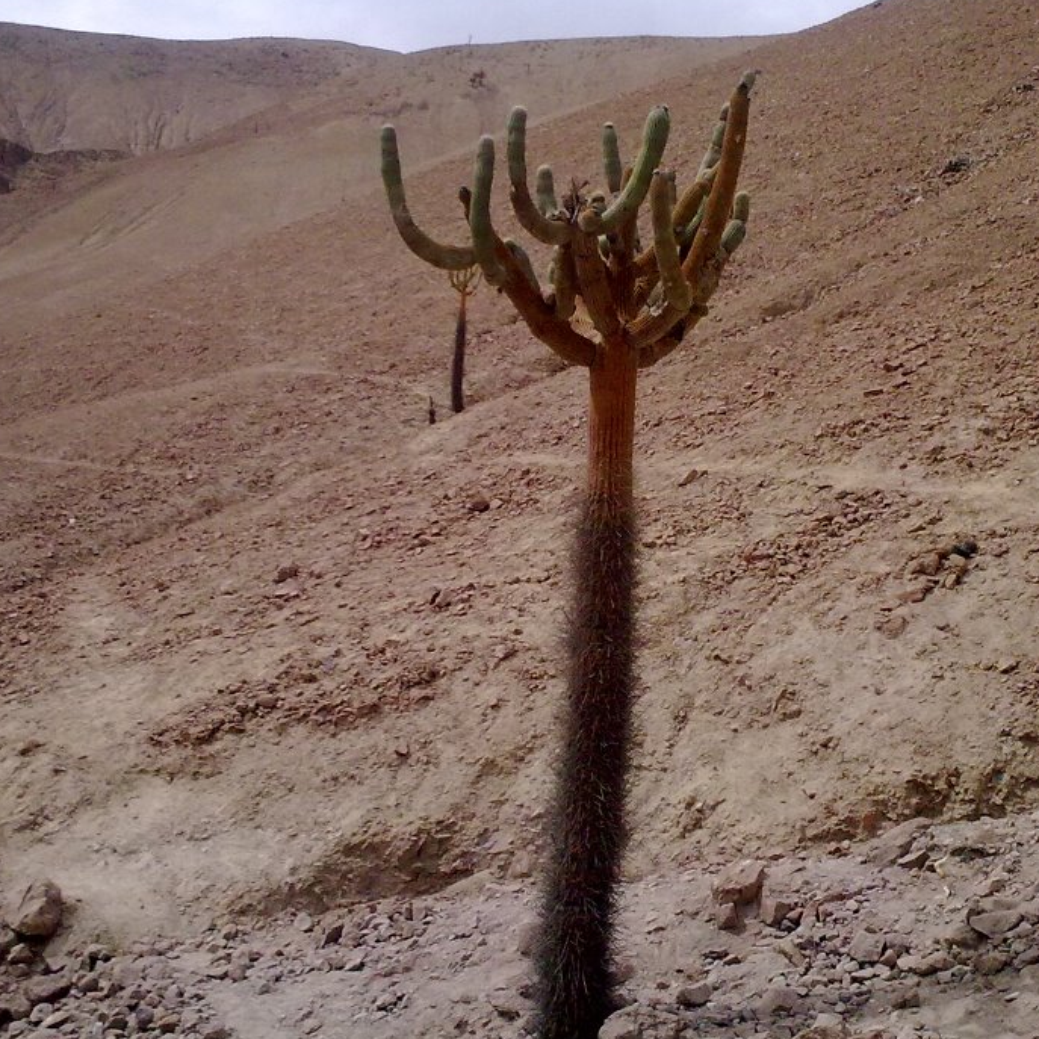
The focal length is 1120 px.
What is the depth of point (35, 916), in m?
5.531
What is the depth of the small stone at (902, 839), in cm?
484.8
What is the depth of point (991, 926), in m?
4.113
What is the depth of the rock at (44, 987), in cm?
527.3
